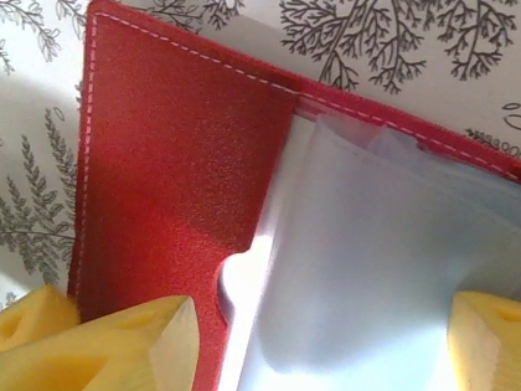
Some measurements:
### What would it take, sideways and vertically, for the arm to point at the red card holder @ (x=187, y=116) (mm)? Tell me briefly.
The offset is 32 millimetres left and 26 millimetres up.

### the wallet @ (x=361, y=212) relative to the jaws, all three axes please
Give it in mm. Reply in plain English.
7 millimetres right, 17 millimetres up and 10 millimetres forward in the hand's frame.

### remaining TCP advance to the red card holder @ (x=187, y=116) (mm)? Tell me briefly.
The red card holder @ (x=187, y=116): 37 millimetres.

